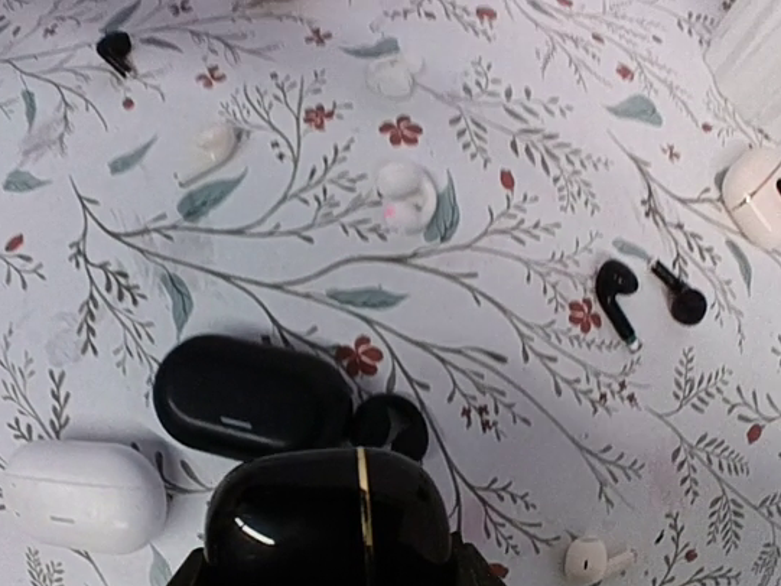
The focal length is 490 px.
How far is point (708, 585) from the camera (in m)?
0.141
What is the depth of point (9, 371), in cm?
17.9
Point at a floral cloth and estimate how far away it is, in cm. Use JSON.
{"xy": [42, 257], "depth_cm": 19.0}
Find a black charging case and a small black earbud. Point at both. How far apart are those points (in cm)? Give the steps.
Black charging case: at (231, 397), depth ≈ 14.8 cm
Small black earbud: at (617, 279), depth ≈ 16.7 cm
Gap across the image ≈ 14.6 cm
Depth gap = 16.7 - 14.8 = 1.9 cm
Distance = √(gap across the image² + depth gap²) = √(14.6² + 1.9²) = 14.7 cm
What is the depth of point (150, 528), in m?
0.147
